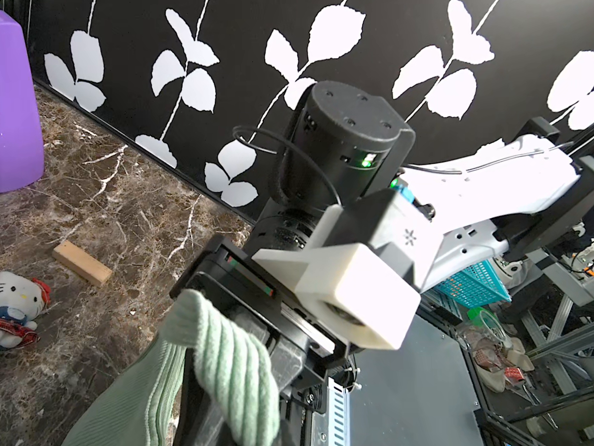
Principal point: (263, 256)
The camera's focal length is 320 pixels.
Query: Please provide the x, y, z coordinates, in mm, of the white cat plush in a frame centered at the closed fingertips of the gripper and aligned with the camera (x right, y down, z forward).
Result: (-253, 20, 225)
